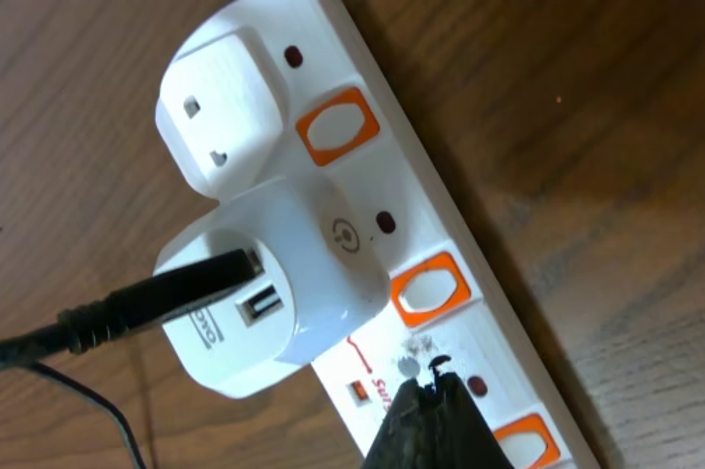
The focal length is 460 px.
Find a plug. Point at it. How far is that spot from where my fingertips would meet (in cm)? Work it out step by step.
Where the fingertips would meet: pixel (415, 416), depth: about 9.5 cm
Plug: pixel (257, 335), depth: about 11.4 cm
Forward = object depth - fingertip depth = 11.4 - 9.5 = 1.9 cm
Right of the fingertips: about -4.0 cm
Down from the fingertips: about -1.3 cm
Distance = sqrt(forward^2 + right^2 + down^2) = sqrt(1.9^2 + (-4.0)^2 + (-1.3)^2) = 4.6 cm
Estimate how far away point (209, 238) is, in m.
0.113
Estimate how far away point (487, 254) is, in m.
0.146
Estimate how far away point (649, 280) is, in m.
0.129
